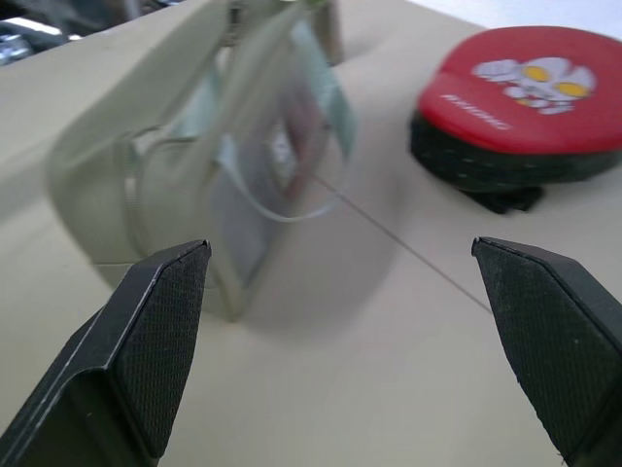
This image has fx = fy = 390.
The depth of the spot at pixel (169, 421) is 7 cm.
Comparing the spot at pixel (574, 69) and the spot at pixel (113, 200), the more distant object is the spot at pixel (574, 69).
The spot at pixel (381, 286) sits 31 cm from the camera.
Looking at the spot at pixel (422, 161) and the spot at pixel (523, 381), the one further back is the spot at pixel (422, 161).
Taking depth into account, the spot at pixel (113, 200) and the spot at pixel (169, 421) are 17 cm apart.
